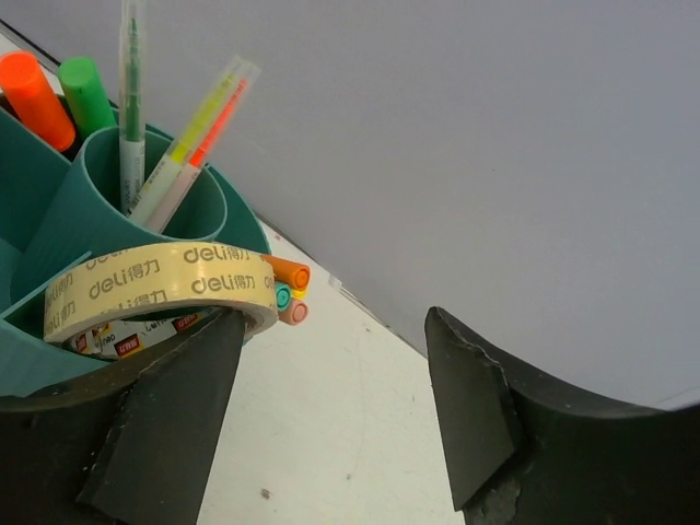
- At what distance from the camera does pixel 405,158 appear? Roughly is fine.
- I'd estimate 404 millimeters.
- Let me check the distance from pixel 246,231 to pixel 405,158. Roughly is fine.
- Roughly 207 millimeters.
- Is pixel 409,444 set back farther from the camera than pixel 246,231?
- Yes.
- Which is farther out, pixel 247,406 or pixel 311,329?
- It would be pixel 311,329.
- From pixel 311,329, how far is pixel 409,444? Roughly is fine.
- It's about 135 millimeters.
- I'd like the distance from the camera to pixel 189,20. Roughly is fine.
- Depth: 358 millimeters.
